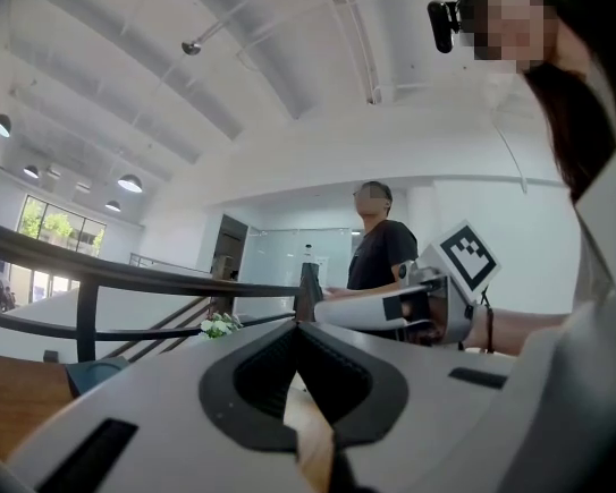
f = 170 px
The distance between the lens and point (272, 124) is 101.8 in.
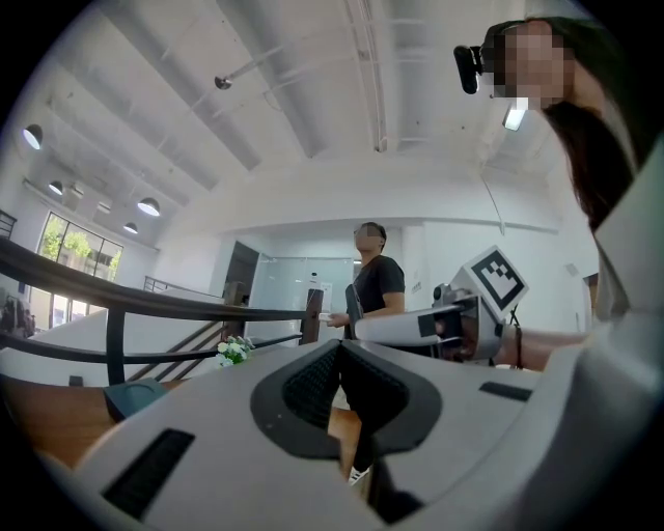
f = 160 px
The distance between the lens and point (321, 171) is 89.5 in.
